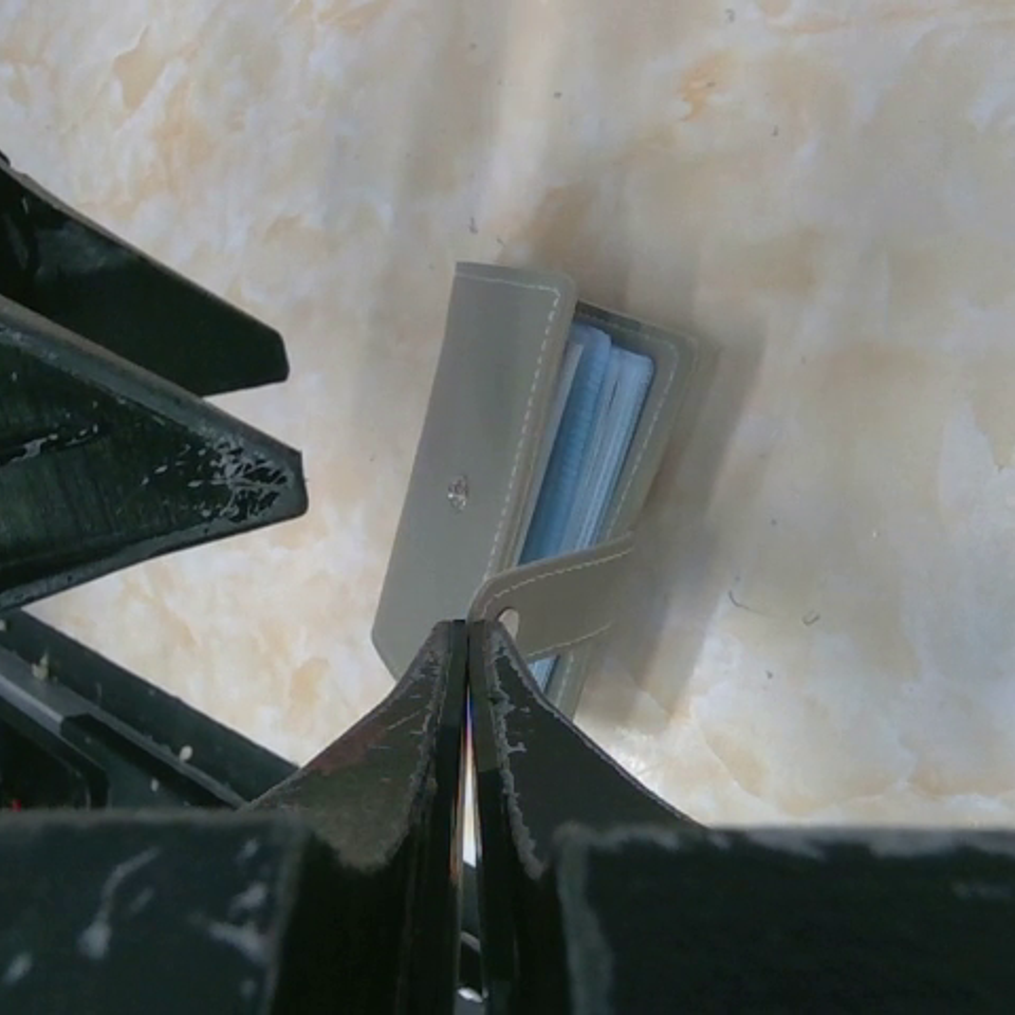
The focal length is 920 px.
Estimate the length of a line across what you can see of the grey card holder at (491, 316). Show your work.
Real size ~ 5.4 cm
Edge pixels: (414, 459), (637, 511)
Size in the image = sqrt((637 - 414)**2 + (511 - 459)**2) = 229 px
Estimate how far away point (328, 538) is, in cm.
29.6
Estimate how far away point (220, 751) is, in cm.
34.4
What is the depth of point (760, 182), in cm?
20.0
